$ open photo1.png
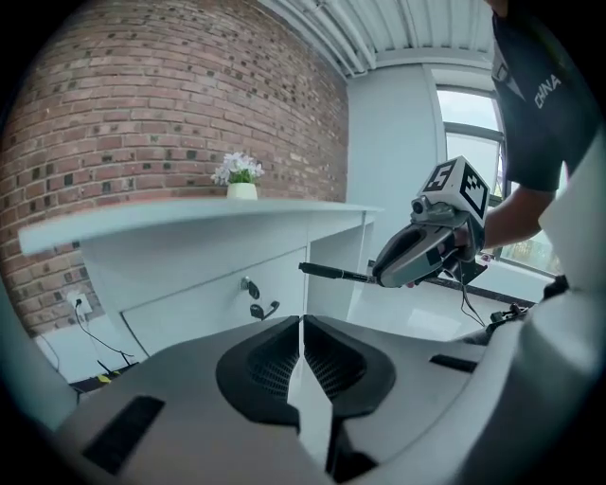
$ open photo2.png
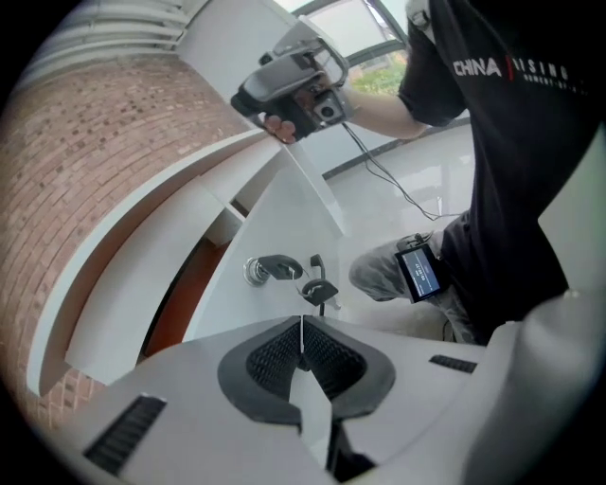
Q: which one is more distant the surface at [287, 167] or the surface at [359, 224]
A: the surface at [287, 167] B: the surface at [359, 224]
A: B
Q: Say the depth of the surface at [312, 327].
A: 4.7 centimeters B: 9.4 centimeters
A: B
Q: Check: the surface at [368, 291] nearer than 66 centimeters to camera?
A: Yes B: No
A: A
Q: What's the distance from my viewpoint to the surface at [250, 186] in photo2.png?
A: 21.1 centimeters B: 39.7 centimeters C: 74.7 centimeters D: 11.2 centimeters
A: C
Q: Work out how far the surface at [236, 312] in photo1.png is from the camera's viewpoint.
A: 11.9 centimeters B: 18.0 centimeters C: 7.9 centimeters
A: B
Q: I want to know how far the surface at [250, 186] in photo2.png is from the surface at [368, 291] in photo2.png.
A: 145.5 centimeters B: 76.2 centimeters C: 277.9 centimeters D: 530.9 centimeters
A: B
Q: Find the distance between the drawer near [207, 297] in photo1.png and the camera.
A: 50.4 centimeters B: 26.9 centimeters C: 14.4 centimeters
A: C
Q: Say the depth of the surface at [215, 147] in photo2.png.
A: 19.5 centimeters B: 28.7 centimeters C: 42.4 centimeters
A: A
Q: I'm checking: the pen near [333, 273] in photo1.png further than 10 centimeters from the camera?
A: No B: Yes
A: B
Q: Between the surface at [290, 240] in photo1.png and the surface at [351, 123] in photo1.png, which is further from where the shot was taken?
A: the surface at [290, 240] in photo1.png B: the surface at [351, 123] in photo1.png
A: B
